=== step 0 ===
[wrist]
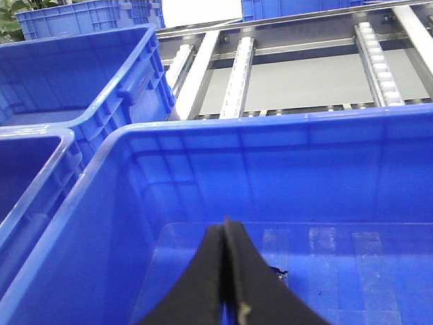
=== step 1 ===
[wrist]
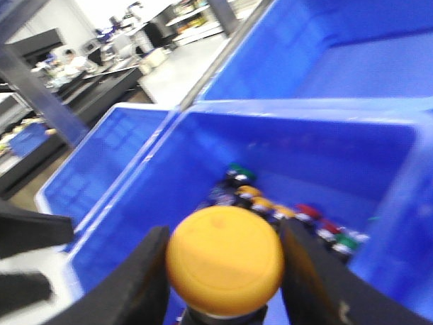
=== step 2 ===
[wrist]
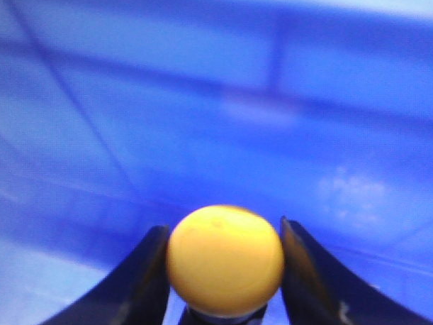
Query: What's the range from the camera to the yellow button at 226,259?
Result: Around 0.088m.
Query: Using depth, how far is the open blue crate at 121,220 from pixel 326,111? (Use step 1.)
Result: About 0.381m, straight-line.
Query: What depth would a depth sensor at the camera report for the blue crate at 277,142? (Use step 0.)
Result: It's roughly 0.354m from the lens.
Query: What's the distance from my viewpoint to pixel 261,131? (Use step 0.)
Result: I'd say 0.348m.
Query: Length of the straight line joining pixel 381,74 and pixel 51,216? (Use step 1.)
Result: approx 0.522m
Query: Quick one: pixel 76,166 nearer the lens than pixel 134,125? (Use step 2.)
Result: no
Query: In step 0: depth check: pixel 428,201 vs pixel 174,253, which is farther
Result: Pixel 174,253, I'd say.
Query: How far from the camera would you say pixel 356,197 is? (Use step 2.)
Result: Its depth is about 0.134m.
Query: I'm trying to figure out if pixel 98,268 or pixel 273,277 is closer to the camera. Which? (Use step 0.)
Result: Looks like pixel 273,277.
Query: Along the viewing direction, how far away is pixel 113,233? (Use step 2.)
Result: The depth is 0.203m.
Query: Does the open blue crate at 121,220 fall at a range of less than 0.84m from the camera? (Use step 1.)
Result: yes
